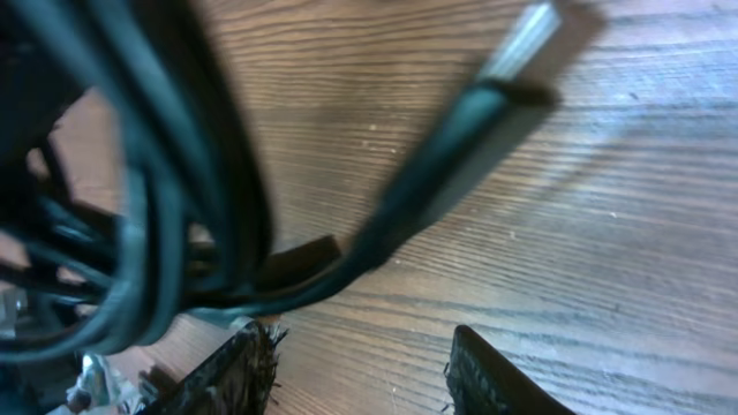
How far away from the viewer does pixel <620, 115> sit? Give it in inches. About 5.9 inches
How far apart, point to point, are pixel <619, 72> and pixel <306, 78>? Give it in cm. About 17.6 centimetres
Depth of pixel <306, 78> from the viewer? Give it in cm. About 24.8 centimetres
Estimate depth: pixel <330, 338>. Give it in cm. About 26.2 centimetres
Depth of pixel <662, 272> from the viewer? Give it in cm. About 14.8 centimetres
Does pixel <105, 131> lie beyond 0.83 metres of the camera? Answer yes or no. No
